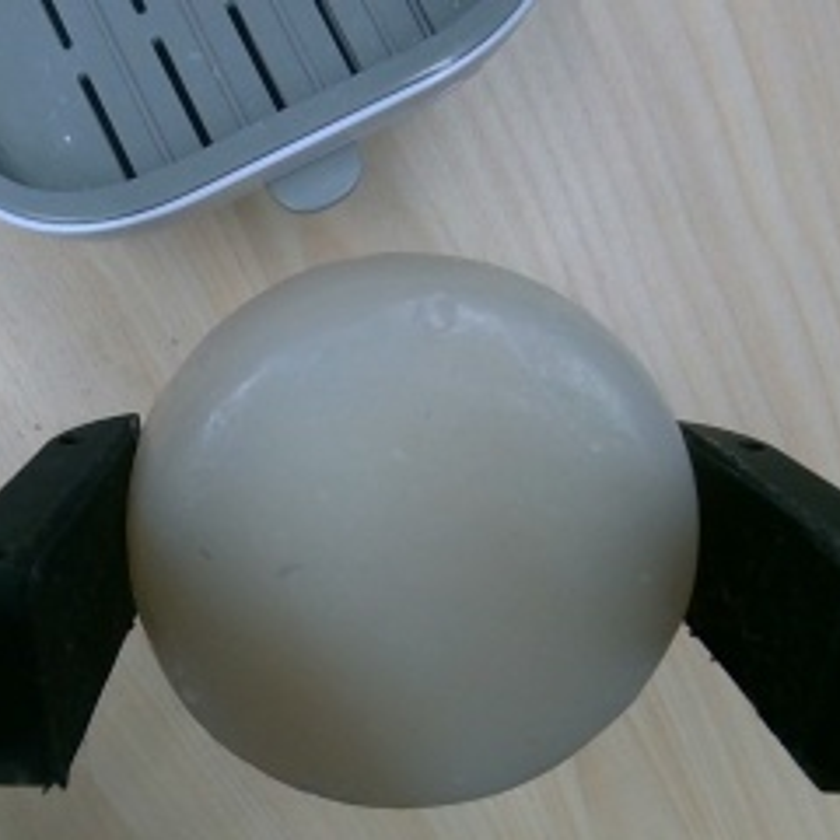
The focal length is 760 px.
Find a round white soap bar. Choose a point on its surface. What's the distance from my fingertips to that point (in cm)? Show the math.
Where the fingertips would meet: pixel (394, 463), depth ≈ 11.2 cm
Round white soap bar: pixel (414, 495), depth ≈ 7.8 cm
Forward = object depth - fingertip depth = 7.8 - 11.2 = -3.4 cm
Right of the fingertips ≈ -0.1 cm
Down from the fingertips ≈ 0.1 cm
Total distance = sqrt(forward^2 + right^2 + down^2) = sqrt((-3.4)^2 + (-0.1)^2 + 0.1^2) = 3.4 cm
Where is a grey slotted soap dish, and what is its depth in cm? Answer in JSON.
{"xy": [103, 113], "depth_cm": 15.6}
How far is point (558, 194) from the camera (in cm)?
20.7
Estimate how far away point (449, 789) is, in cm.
8.7
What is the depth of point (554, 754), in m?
0.087
